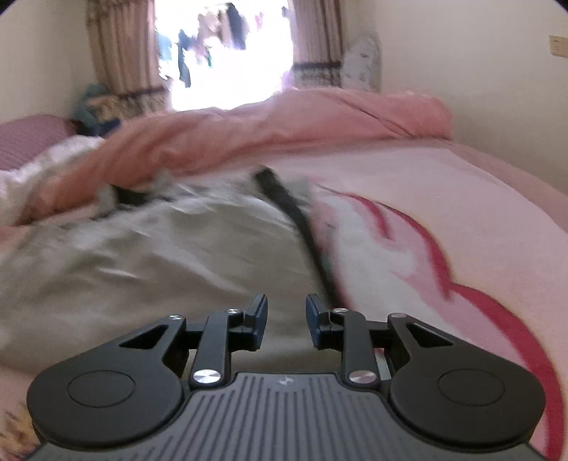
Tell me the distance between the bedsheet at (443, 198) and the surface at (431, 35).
Around 1.530 m
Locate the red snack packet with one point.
No red snack packet in view
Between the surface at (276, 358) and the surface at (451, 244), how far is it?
Around 0.215 m
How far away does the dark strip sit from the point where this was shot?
Around 0.253 m
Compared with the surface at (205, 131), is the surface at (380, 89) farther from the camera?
Yep
